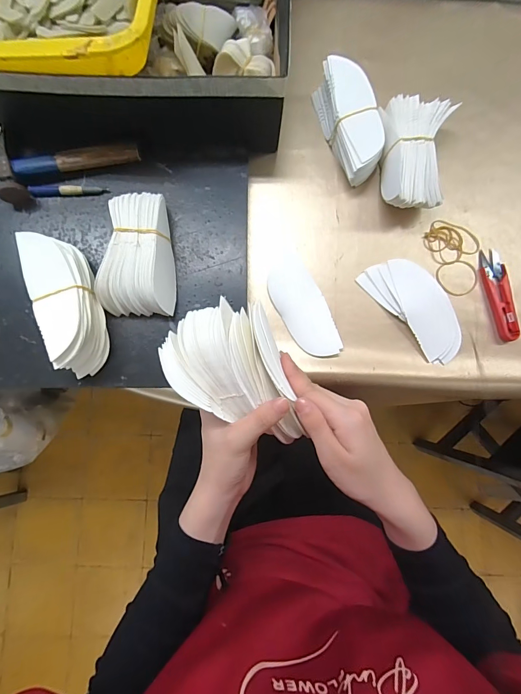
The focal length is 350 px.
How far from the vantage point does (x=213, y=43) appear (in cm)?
41.8

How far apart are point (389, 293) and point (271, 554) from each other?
34.1cm

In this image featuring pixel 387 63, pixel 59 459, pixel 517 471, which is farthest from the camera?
pixel 59 459

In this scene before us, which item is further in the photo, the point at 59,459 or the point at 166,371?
the point at 59,459

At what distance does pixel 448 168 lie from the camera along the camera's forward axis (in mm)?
456

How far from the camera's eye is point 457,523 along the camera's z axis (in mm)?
1085

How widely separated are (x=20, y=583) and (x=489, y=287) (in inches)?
54.34

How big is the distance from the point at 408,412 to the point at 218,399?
3.202ft

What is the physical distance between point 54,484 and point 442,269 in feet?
3.79

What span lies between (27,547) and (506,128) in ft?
4.79

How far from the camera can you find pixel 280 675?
0.26 metres

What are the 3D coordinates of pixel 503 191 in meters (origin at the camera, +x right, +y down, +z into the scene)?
(0.313, -0.201, 0.454)

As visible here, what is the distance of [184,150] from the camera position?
1.409 ft

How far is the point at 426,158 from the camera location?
1.333ft

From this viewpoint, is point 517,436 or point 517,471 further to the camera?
point 517,436

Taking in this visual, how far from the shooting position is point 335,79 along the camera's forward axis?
1.362ft

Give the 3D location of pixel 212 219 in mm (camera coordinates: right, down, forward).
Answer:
(-57, -153, 421)

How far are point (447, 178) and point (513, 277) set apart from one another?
152mm

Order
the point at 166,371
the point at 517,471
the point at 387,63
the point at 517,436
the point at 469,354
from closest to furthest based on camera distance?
the point at 166,371, the point at 469,354, the point at 387,63, the point at 517,471, the point at 517,436

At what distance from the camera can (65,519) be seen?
3.471ft

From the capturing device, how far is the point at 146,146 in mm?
424

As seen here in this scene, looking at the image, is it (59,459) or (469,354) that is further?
(59,459)

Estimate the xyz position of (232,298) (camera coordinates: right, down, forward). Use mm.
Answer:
(-33, -57, 414)
